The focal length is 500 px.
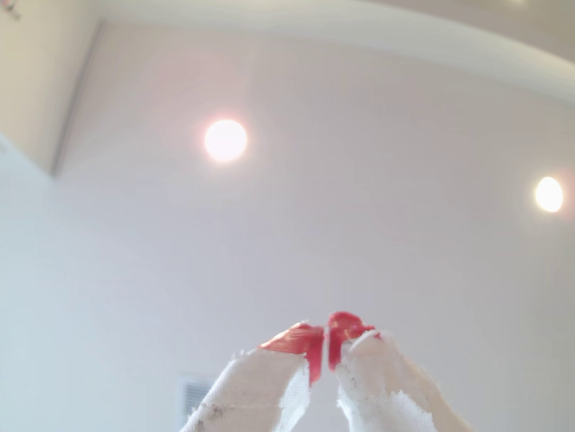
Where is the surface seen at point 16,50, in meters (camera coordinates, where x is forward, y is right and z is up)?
(1.027, -0.705, 0.437)

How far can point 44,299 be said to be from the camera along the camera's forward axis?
145.0cm

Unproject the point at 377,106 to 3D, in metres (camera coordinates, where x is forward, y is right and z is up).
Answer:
(1.674, 0.315, 0.386)

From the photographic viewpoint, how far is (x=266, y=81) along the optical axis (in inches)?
65.41

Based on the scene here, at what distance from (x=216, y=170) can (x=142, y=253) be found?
35.7cm

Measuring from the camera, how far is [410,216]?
160.2 cm

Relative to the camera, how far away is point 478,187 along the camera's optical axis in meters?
1.644

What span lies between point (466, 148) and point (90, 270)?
1.369 metres

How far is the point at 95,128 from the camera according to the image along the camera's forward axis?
1581 millimetres

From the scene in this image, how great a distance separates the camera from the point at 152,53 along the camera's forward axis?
5.420ft

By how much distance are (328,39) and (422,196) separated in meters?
0.657

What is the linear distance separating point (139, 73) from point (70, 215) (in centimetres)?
55.9

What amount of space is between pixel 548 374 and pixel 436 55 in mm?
1282

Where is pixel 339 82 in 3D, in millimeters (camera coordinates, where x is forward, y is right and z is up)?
(1681, 182, 471)

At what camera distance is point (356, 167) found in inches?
63.81

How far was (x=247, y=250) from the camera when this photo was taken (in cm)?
153.9

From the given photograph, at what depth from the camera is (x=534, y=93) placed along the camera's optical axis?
5.755 ft

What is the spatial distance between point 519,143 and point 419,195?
50.4 cm
